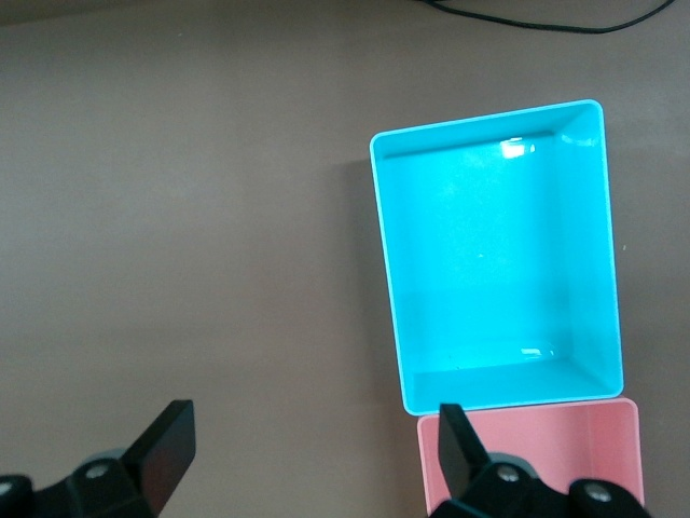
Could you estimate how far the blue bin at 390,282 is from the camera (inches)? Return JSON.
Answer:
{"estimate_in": 18.2}
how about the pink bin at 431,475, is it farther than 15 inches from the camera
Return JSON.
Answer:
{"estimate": true}
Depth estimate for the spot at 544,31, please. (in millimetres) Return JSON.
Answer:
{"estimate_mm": 517}
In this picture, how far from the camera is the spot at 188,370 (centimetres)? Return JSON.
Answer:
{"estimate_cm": 60.7}
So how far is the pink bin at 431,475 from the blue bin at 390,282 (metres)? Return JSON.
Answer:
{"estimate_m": 0.266}
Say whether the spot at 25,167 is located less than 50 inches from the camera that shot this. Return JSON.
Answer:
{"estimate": true}
